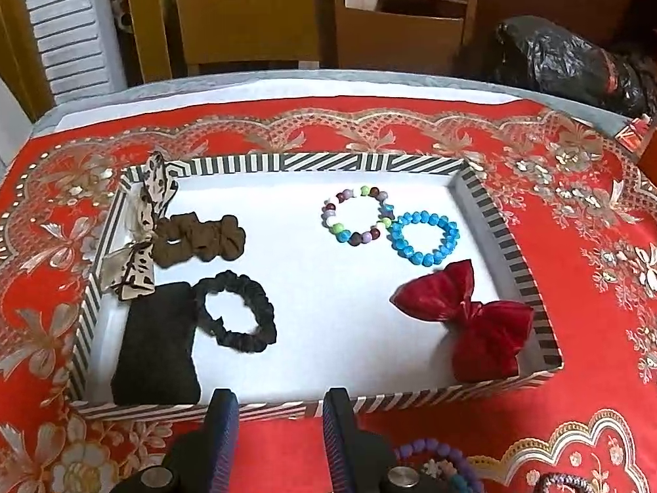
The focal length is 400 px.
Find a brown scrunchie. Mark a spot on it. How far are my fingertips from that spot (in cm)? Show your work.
Where the fingertips would meet: at (281, 402), depth ≈ 13.1 cm
Brown scrunchie: at (203, 241), depth ≈ 31.4 cm
Forward = object depth − fingertip depth = 31.4 − 13.1 = 18.3 cm
Right of the fingertips ≈ -6.2 cm
Down from the fingertips ≈ -7.9 cm
Straight-line distance = √(forward² + right² + down²) = √(18.3² + (-6.2)² + (-7.9)²) = 20.9 cm
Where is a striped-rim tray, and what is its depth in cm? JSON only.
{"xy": [505, 244], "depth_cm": 30.3}
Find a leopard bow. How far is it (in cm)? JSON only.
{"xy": [144, 224], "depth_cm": 32.0}
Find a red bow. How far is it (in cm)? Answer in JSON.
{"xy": [472, 323], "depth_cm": 26.5}
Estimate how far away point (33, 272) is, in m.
0.319
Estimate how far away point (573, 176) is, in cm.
41.8
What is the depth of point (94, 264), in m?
0.277
